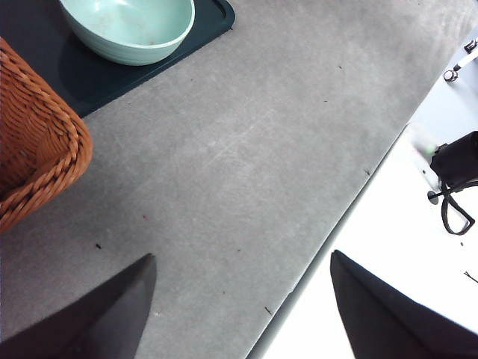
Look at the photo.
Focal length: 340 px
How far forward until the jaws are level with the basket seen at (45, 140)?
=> Roughly 13.8 cm.
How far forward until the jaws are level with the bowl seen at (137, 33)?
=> Roughly 28.8 cm.
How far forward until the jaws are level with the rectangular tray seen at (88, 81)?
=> Roughly 22.6 cm.
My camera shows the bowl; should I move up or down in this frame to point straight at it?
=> Up, toward the bowl.
